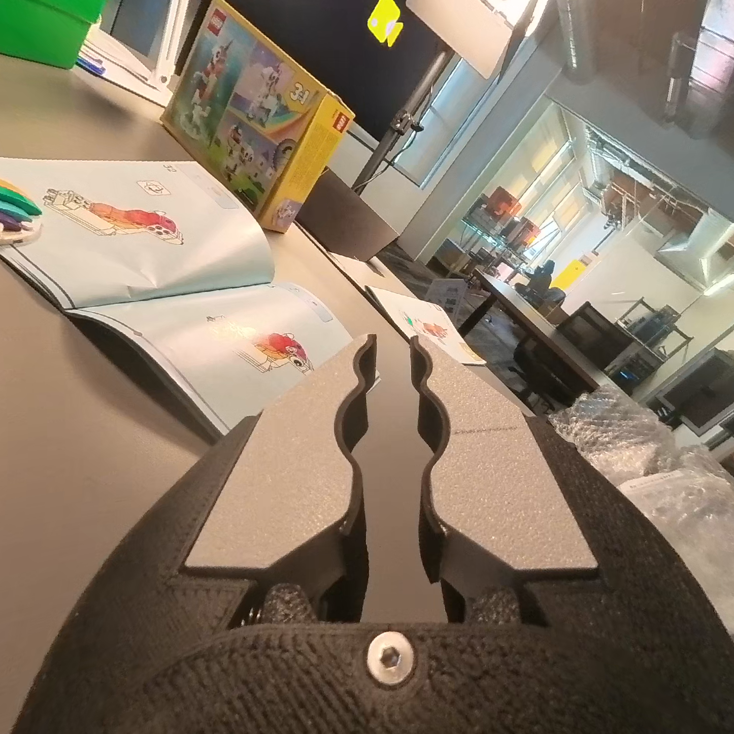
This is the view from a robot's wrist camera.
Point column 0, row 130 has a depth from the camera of 11 in.
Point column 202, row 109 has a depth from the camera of 18 in.
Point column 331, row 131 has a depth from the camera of 16 in.
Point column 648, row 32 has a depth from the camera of 144 in.
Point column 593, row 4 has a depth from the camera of 141 in.
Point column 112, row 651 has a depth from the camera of 2 in.
